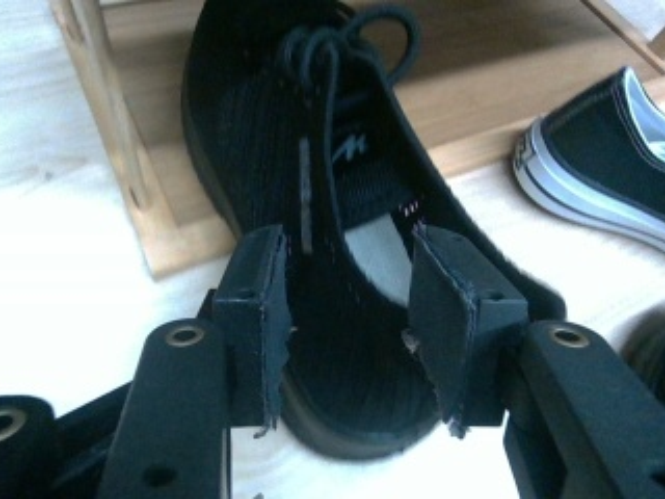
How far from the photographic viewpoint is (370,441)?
17.5 cm

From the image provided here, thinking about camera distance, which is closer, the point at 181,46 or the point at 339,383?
the point at 339,383

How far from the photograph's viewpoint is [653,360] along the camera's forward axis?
0.776 ft

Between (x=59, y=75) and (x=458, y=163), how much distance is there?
25.9 cm

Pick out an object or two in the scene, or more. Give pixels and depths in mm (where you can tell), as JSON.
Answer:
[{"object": "black knit shoe", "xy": [323, 154]}, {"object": "rack post", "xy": [117, 136], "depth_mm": 183}]

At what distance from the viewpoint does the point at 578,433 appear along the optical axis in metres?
0.056

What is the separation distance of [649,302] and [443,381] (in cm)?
26.2

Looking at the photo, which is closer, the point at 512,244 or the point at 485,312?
the point at 485,312

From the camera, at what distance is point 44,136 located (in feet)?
0.817

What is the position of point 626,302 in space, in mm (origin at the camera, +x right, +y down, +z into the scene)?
(177, 32, 280)

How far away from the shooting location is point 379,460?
0.672ft

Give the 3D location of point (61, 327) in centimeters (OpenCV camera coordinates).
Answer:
(-12.6, 3.6, 20.2)

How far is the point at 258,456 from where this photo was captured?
196mm

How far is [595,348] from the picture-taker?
0.070 metres

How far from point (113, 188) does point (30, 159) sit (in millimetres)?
49

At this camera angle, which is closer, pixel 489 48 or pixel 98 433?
pixel 98 433

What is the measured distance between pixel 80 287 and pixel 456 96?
0.278m

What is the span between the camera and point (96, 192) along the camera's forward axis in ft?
0.785
